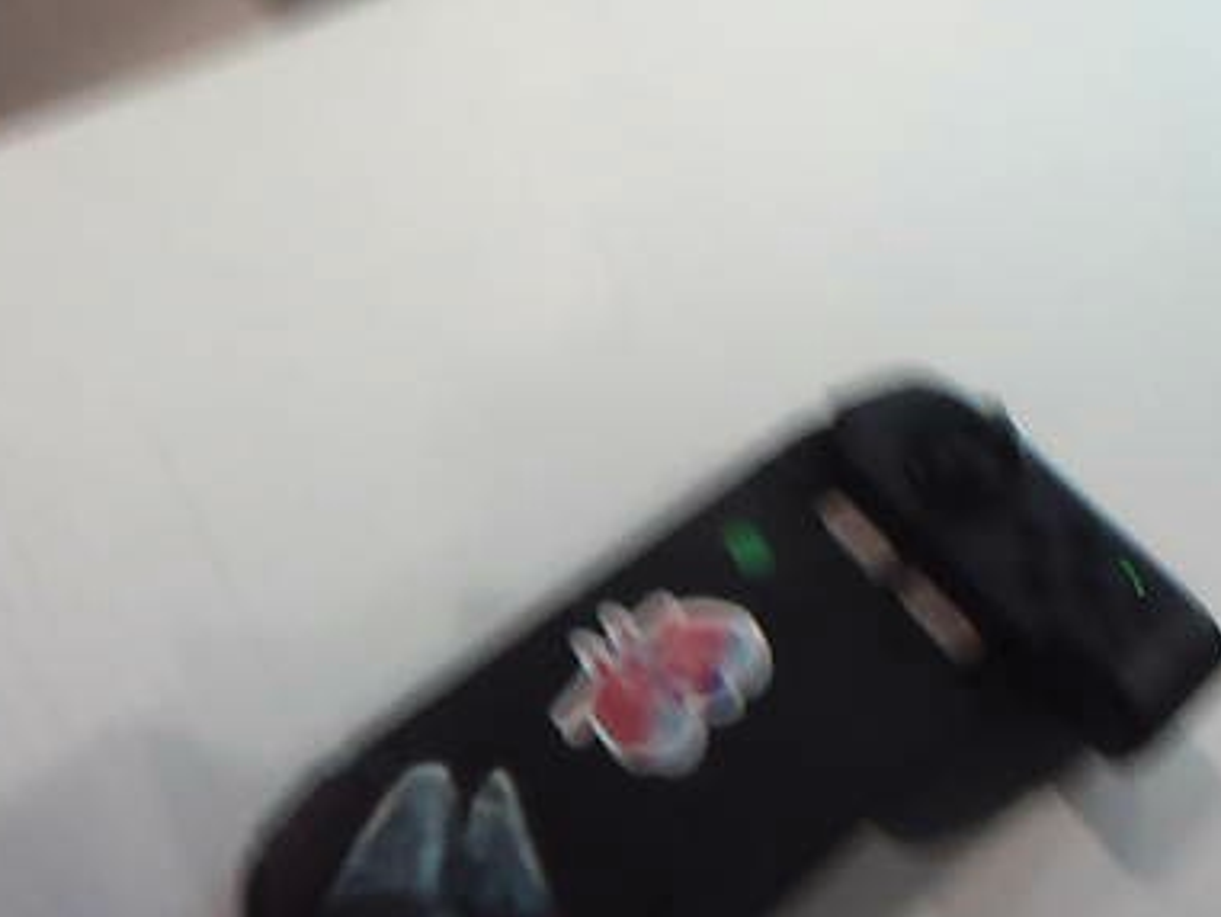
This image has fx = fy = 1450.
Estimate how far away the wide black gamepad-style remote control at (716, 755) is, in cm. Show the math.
Real span ≈ 7.7 cm
Opposite edges: (609, 562), (791, 890)
Apparent span = √((791 − 609)² + (890 − 562)²) = 375 px
Distance from the camera = focal length × real span ÷ apparent span = 1450 × 7.7 ÷ 375 = 29.8 cm
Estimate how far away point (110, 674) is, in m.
0.314
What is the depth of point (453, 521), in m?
0.355
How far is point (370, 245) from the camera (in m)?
0.390
